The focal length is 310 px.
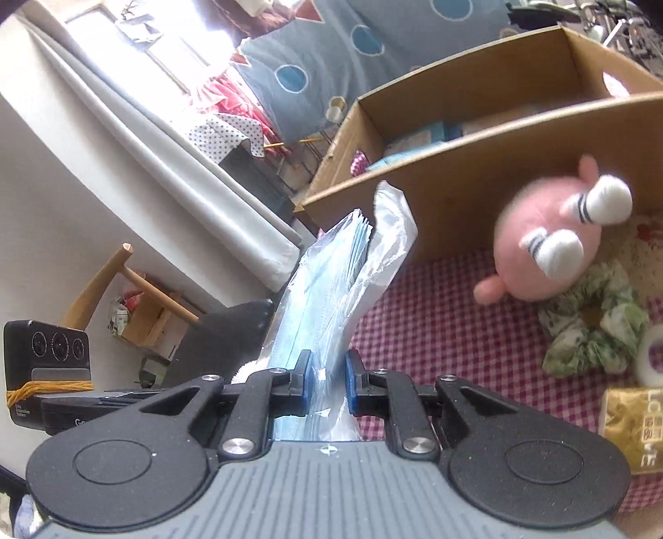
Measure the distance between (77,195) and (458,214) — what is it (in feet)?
4.087

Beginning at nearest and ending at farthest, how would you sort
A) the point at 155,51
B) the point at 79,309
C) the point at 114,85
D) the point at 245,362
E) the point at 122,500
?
1. the point at 122,500
2. the point at 245,362
3. the point at 79,309
4. the point at 114,85
5. the point at 155,51

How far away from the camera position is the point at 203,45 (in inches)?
64.15

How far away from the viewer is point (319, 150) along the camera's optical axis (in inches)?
77.51

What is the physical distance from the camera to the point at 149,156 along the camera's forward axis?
2.993ft

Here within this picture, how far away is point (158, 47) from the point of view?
1.562 meters

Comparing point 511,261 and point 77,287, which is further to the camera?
point 77,287

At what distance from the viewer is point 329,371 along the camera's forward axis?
4.65 inches

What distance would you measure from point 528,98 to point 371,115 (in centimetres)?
25.6

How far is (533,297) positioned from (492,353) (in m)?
0.058

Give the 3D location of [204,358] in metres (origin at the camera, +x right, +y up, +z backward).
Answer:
(-0.254, -0.152, -0.583)

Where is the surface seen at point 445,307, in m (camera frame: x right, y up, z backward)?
(0.103, -0.022, -0.261)

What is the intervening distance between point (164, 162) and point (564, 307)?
48.19 inches

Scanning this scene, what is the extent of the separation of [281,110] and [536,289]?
2.008 m

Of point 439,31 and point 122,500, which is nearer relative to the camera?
point 122,500

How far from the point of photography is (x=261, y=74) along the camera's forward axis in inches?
62.43

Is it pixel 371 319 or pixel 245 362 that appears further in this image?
pixel 245 362

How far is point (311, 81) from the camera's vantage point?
5.132ft

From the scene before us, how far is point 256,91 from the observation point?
168.6 centimetres

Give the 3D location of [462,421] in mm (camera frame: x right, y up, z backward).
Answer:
(32, -33, -64)

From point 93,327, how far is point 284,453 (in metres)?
1.549

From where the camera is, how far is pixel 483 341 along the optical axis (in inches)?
8.67

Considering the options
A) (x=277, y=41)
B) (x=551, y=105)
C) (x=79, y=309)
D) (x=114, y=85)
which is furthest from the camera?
(x=277, y=41)
